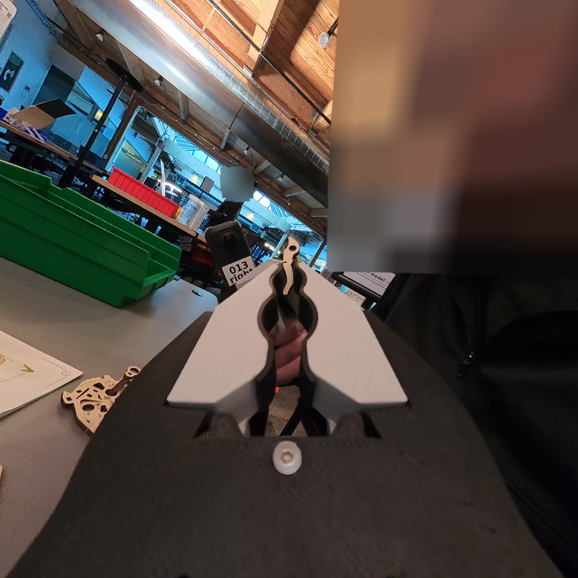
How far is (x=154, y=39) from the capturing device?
321.5 centimetres

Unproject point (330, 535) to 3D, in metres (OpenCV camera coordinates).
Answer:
(0.007, 0.040, 0.040)

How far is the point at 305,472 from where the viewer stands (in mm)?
47

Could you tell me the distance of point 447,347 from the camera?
0.868 ft

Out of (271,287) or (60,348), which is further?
(60,348)

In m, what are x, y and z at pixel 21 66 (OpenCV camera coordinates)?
(-5.142, -4.278, 4.667)

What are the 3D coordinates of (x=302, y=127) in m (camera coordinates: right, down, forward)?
(0.230, -2.714, 4.067)

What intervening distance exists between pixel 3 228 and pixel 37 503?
14.28 inches

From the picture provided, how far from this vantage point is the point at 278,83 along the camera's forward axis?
358.8cm

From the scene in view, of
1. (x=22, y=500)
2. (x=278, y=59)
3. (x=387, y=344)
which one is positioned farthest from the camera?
(x=278, y=59)

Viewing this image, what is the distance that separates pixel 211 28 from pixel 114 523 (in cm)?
489.3

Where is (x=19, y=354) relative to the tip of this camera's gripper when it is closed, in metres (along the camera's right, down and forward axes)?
(-0.234, 0.072, 0.059)

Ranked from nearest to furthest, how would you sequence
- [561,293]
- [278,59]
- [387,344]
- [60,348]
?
[387,344] < [561,293] < [60,348] < [278,59]

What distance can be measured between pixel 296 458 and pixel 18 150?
4.555 metres

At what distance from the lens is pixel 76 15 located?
444.1 centimetres

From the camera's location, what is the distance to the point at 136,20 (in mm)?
3110

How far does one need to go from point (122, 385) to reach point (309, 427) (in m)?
0.213

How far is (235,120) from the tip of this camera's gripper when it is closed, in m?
4.606

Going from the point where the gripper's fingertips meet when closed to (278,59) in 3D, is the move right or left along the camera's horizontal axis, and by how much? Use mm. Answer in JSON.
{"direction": "left", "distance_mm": 138}

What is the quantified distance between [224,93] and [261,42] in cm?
97.9

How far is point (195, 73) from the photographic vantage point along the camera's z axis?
3.444 metres

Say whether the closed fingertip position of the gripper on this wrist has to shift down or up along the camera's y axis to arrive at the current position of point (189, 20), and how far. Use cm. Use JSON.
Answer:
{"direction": "up", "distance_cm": 323.3}

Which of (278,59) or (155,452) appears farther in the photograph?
(278,59)

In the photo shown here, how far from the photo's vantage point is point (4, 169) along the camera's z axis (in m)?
0.393

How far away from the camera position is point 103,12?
306.0cm

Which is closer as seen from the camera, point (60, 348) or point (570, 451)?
point (570, 451)

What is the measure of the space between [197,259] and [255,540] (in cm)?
241.4
